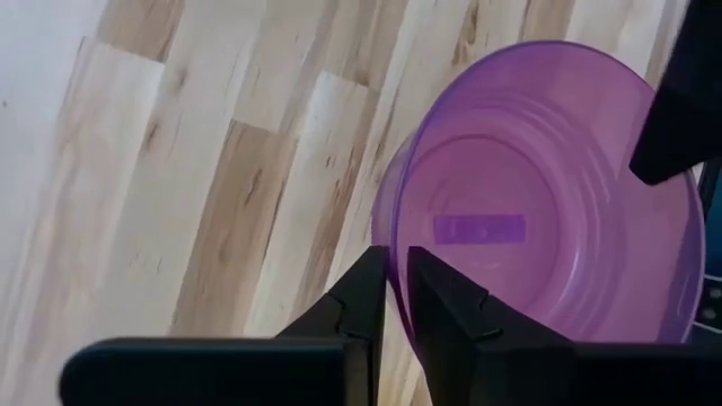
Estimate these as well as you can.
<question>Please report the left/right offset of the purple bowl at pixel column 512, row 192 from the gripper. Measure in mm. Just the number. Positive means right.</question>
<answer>49</answer>
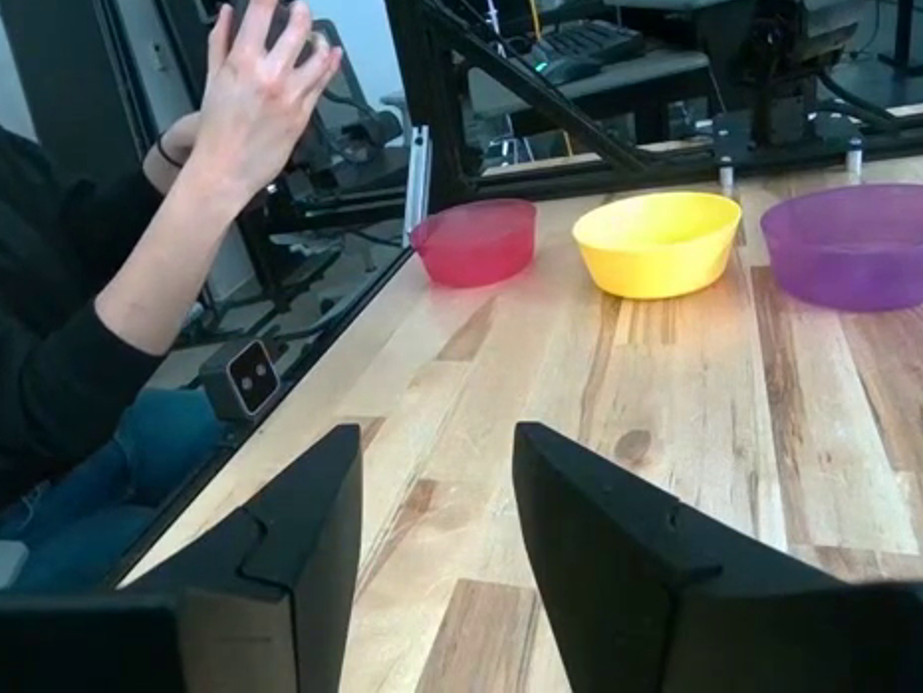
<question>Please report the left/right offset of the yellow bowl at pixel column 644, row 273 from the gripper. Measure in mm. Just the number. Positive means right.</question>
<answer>175</answer>
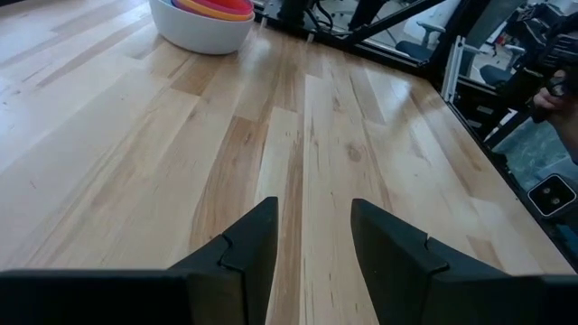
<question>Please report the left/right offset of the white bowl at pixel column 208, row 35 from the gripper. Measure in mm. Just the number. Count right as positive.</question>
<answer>-131</answer>
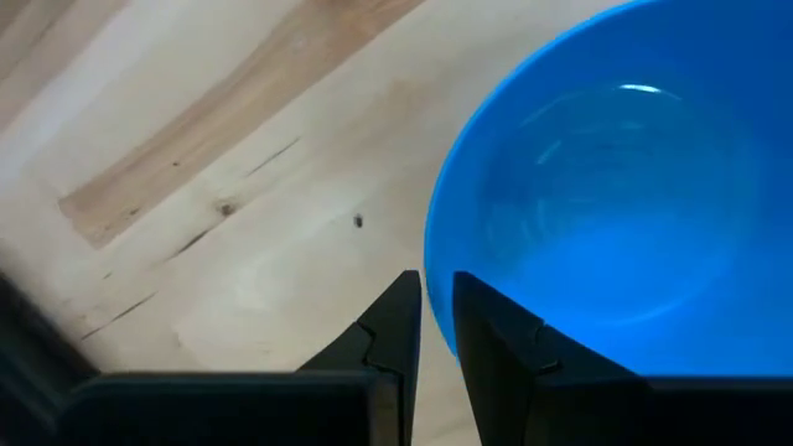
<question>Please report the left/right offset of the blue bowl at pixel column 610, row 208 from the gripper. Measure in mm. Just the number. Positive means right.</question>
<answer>62</answer>
